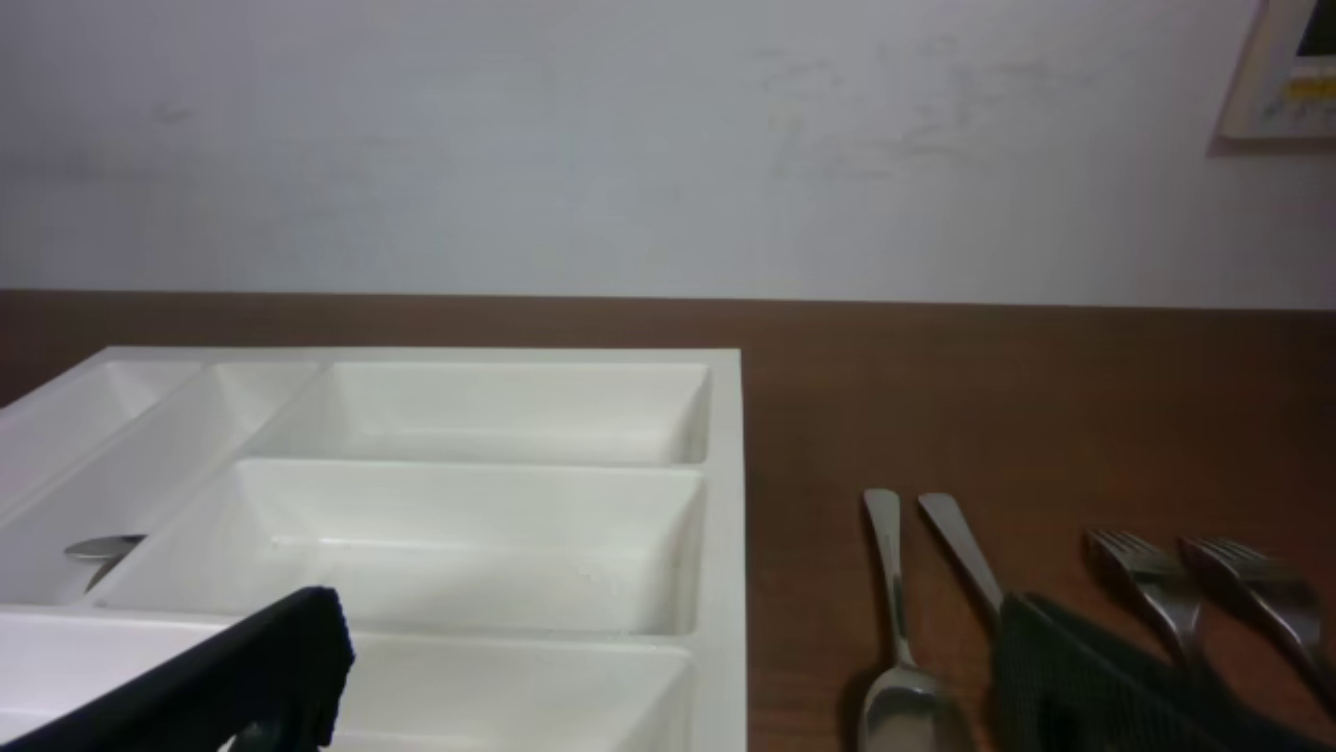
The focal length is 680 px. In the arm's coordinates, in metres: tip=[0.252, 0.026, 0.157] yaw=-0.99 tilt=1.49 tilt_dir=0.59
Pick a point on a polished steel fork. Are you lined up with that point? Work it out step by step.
Polished steel fork: at (1249, 577)
Going straight down, the gripper lands: below the image
Offset right in the image ≈ 0.255 m
Offset up in the image ≈ 0.153 m
Image right, in the arm's axes = (cos(yaw), sin(yaw)) = (cos(-0.99), sin(-0.99)) = (0.549, -0.836)
Image up, in the arm's axes = (-sin(yaw), cos(yaw)) = (0.836, 0.549)
Move = offset right × image right + offset up × image up = 0.255 × (0.549, -0.836) + 0.153 × (0.836, 0.549) = (0.268, -0.129) m
New position = tip + move = (0.252, 0.026) + (0.268, -0.129) = (0.520, -0.103) m
Distance to move = √(0.268² + (-0.129)²) = 0.297 m
Lined up (within 0.02 m)? 0.297 ≥ 0.02, so no
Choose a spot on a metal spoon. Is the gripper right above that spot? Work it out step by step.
Metal spoon: at (911, 721)
Going straight down, the gripper lands: below the image
Offset right in the image ≈ 0.089 m
Offset up in the image ≈ 0.095 m
Image right, in the arm's axes = (cos(yaw), sin(yaw)) = (cos(-0.99), sin(-0.99)) = (0.549, -0.836)
Image up, in the arm's axes = (-sin(yaw), cos(yaw)) = (0.836, 0.549)
Move = offset right × image right + offset up × image up = 0.089 × (0.549, -0.836) + 0.095 × (0.836, 0.549) = (0.128, -0.022) m
New position = tip + move = (0.252, 0.026) + (0.128, -0.022) = (0.380, 0.004) m
Distance to move = √(0.128² + (-0.022)²) = 0.130 m
Lined up (within 0.02 m)? 0.130 ≥ 0.02, so no
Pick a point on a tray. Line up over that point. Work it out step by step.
Tray: at (489, 487)
Going straight down, the gripper lands: below the image
Offset right in the image ≈ -0.092 m
Offset up in the image ≈ 0.198 m
Image right, in the arm's axes = (cos(yaw), sin(yaw)) = (cos(-0.99), sin(-0.99)) = (0.549, -0.836)
Image up, in the arm's axes = (-sin(yaw), cos(yaw)) = (0.836, 0.549)
Move = offset right × image right + offset up × image up = -0.092 × (0.549, -0.836) + 0.198 × (0.836, 0.549) = (0.115, 0.186) m
New position = tip + move = (0.252, 0.026) + (0.115, 0.186) = (0.367, 0.212) m
Distance to move = √(0.115² + 0.186²) = 0.219 m
Lined up before moving (within 0.02 m)? 0.219 ≥ 0.02, so no
